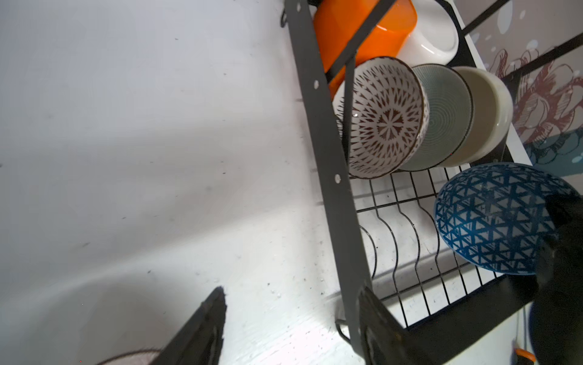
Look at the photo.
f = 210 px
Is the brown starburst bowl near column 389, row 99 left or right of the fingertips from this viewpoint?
Right.

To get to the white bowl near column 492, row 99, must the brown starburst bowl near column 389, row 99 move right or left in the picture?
Right.

